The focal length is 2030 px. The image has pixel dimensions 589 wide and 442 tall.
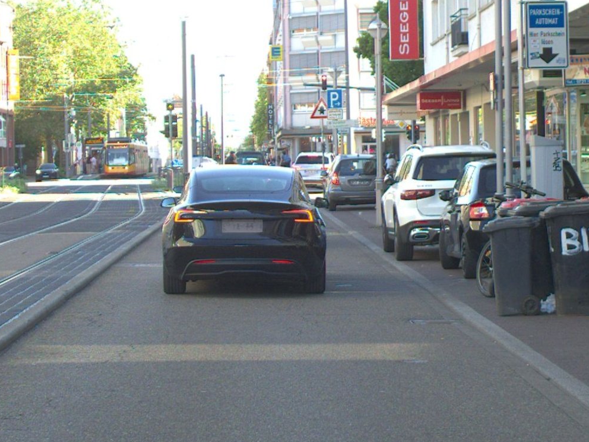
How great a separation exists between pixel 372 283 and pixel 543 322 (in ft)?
20.9

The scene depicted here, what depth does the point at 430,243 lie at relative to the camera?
96.4 ft

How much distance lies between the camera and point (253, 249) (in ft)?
71.9

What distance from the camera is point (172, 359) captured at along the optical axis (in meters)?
15.3

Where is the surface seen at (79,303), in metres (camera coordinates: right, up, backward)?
(-2.20, -0.84, -20.84)

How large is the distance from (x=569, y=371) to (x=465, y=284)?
9.17m

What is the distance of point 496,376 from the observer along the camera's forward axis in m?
14.1

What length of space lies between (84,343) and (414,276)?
9.78 m

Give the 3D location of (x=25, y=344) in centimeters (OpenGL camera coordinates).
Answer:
(-219, -100, -1660)

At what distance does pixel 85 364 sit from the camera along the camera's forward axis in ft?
49.0

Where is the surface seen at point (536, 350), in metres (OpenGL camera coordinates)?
(1.89, -1.00, -15.91)

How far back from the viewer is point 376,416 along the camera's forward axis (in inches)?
474

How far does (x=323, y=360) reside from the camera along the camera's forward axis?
50.2ft

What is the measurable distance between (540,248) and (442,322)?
1.16 m

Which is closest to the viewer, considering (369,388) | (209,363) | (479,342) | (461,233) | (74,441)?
(74,441)

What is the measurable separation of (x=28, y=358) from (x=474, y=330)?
4.45 meters

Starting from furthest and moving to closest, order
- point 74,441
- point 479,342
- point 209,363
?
point 479,342, point 209,363, point 74,441

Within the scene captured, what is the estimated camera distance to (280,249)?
21.9 m

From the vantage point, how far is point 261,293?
2235 cm

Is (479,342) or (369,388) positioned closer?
(369,388)

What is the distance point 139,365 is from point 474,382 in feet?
8.62

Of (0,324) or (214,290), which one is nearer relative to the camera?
(0,324)

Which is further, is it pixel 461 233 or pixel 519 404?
pixel 461 233
